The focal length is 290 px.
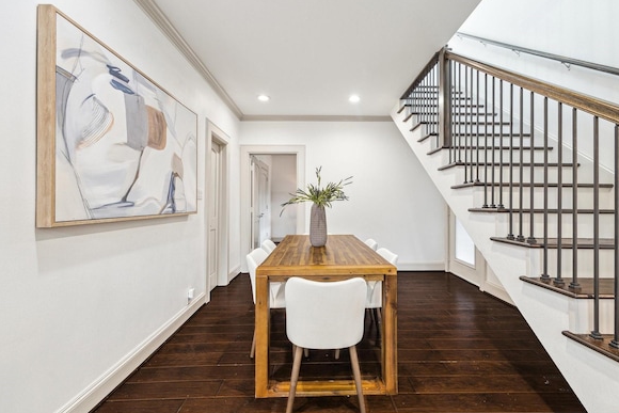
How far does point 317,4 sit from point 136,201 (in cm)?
186

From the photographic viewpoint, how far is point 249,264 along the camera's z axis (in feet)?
6.89

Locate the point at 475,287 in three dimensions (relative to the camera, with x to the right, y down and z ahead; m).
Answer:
(2.27, 1.11, 3.87)

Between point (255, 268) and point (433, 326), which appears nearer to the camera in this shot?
point (255, 268)

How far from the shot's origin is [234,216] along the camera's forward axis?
4480mm

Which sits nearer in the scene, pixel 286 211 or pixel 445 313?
pixel 445 313

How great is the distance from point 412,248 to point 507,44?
3.00 meters

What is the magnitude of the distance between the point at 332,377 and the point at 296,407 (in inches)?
13.2

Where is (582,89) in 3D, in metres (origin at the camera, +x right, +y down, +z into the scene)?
(2.32, -1.00, 2.36)

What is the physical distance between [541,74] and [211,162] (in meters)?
3.79

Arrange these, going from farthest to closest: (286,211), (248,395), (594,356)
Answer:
(286,211) > (248,395) > (594,356)

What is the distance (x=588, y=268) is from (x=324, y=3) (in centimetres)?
235

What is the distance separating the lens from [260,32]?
245cm

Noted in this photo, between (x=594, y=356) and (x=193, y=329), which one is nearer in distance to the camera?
(x=594, y=356)

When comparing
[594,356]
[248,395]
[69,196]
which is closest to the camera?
[594,356]

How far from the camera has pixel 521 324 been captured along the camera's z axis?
2.71 meters

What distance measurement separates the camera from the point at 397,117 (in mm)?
4031

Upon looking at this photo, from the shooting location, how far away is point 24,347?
4.23 feet

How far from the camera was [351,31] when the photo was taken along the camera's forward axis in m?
2.40

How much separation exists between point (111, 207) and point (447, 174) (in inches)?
98.2

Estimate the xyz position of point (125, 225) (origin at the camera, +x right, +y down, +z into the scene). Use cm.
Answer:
(-118, 12, 193)

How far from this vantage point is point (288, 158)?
879cm

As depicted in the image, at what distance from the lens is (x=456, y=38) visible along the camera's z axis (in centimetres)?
418
